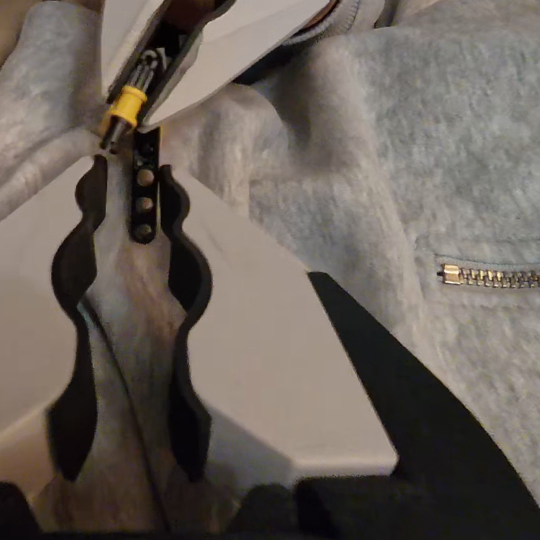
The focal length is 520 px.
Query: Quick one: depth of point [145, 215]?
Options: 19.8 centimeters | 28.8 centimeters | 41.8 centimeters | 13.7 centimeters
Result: 13.7 centimeters
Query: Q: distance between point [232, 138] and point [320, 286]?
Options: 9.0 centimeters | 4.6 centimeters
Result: 9.0 centimeters
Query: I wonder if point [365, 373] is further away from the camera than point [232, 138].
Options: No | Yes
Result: No
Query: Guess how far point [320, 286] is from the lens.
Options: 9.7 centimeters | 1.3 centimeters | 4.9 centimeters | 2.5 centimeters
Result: 9.7 centimeters
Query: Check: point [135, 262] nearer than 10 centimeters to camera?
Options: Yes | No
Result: No
